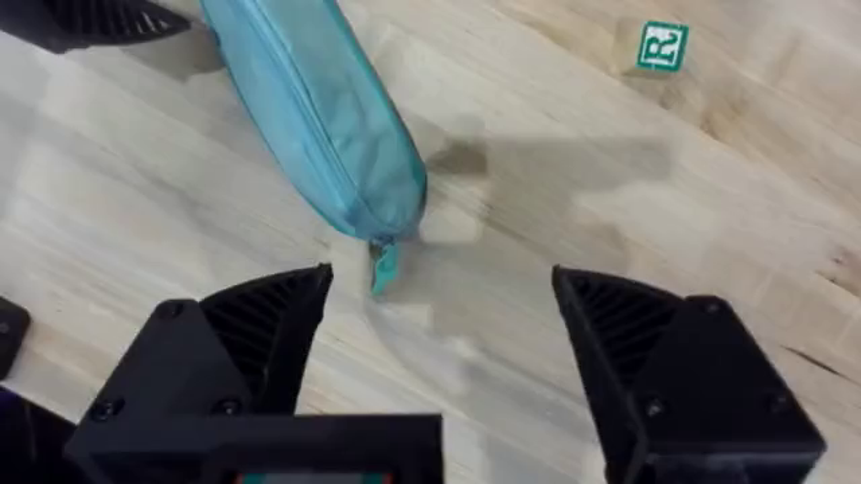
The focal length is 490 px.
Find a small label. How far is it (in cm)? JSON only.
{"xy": [662, 45], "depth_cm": 32.0}
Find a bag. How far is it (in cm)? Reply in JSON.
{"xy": [310, 86], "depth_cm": 27.6}
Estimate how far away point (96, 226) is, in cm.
38.1
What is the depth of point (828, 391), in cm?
38.7
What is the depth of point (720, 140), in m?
0.358
